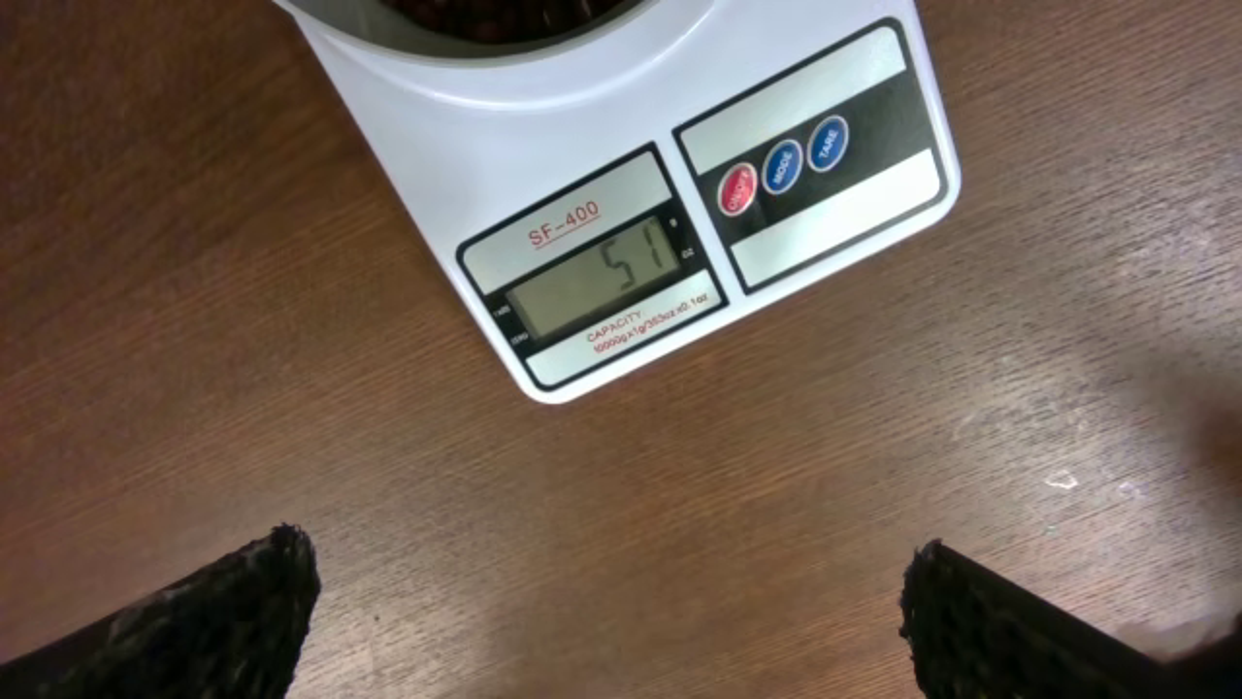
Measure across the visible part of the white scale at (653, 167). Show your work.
True size ≈ 16.5 cm
Edge pixels: (404, 200), (953, 200)
Size in pixels = 953 - 404 = 549 px
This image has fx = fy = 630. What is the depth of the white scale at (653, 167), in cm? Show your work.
Distance from the camera = focal length × true size / size in pixels = 630 × 16.5 / 549 = 18.9 cm
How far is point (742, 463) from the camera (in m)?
0.23
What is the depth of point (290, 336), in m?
0.22
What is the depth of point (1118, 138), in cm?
20.0
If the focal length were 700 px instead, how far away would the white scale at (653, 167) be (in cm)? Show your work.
Distance from the camera = focal length × true size / size in pixels = 700 × 16.5 / 549 = 21.0 cm
